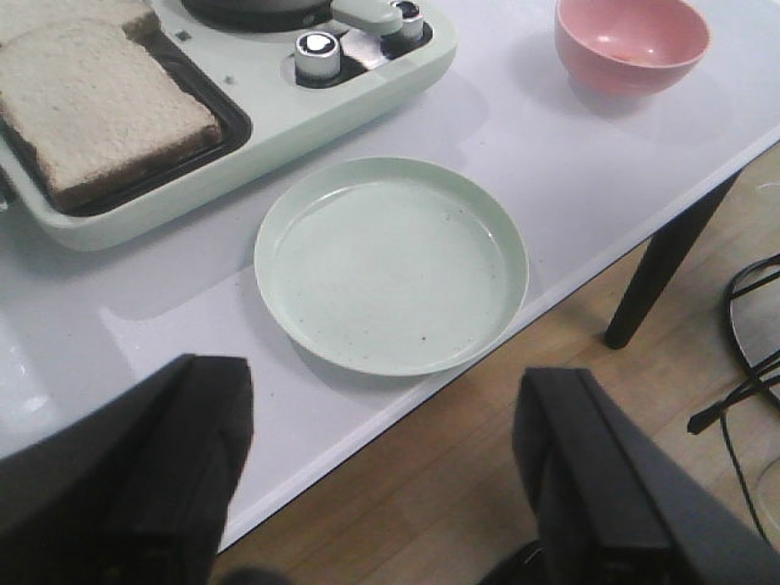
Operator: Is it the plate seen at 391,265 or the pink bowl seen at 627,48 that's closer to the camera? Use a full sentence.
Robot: Weighing the plate seen at 391,265 against the pink bowl seen at 627,48 for camera distance, the nearer is the plate.
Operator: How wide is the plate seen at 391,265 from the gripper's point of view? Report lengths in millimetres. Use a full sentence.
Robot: The true width of the plate seen at 391,265 is 182 millimetres.
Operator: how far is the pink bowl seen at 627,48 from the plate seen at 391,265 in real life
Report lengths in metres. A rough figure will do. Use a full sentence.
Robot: From the plate seen at 391,265 to the pink bowl seen at 627,48 it is 0.34 metres.
